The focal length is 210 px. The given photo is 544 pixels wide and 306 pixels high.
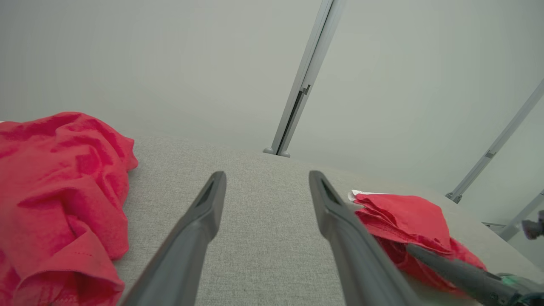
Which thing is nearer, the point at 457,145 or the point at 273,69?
the point at 273,69

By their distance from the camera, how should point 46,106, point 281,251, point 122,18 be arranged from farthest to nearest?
point 46,106 > point 122,18 > point 281,251

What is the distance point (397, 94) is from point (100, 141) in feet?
2.887

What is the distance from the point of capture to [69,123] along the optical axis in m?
0.224

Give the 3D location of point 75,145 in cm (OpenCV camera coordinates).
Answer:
(-19.7, -1.7, 20.3)

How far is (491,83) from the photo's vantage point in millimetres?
792

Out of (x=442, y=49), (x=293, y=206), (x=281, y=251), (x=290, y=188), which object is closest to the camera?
(x=281, y=251)

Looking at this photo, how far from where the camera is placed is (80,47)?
0.549 meters

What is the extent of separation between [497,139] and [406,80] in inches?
25.27

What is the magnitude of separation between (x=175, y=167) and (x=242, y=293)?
0.663ft

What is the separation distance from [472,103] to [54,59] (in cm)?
146.8

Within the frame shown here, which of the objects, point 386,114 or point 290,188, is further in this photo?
point 386,114

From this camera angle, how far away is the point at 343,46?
2.168 ft

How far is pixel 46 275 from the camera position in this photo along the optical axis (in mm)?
112

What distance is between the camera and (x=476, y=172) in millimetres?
1001

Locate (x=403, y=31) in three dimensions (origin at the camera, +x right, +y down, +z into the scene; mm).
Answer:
(429, -426, 658)

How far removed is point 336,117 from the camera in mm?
780

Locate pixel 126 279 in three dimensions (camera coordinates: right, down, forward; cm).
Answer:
(-11.7, 9.4, 16.3)

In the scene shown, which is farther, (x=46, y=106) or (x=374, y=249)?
(x=46, y=106)

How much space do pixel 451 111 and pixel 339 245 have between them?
107.1cm

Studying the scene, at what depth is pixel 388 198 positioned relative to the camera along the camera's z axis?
0.329 metres

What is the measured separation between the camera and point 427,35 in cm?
67.3

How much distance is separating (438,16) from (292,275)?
0.902 m
